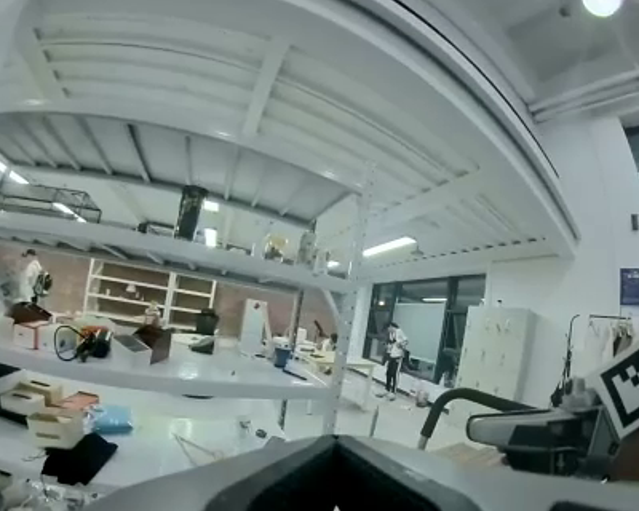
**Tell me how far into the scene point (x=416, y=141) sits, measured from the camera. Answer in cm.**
It's roughly 199cm from the lens.

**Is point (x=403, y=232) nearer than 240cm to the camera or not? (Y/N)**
N

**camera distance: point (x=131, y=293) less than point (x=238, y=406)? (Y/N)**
N

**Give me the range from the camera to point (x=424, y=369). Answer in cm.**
Around 406cm.

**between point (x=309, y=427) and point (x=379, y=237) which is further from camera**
Point (x=379, y=237) is deeper.

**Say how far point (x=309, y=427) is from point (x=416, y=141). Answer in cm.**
Roughly 313cm.

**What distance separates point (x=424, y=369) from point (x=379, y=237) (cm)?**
My estimate is 270cm.

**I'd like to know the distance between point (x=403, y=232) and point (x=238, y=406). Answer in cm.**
About 344cm apart.

